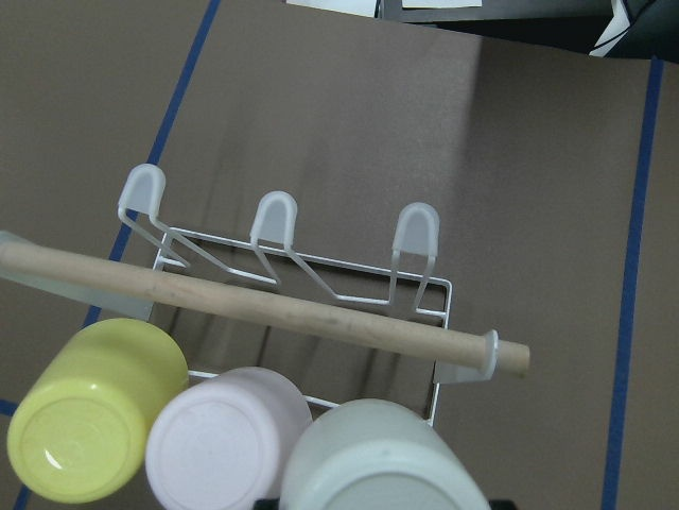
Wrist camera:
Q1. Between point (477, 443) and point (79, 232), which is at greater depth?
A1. point (79, 232)

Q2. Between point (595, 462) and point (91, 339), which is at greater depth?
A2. point (595, 462)

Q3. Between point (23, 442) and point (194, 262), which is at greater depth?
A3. point (194, 262)

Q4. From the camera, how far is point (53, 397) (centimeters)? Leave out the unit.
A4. 20.7

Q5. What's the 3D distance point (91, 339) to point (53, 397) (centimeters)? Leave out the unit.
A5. 4.7

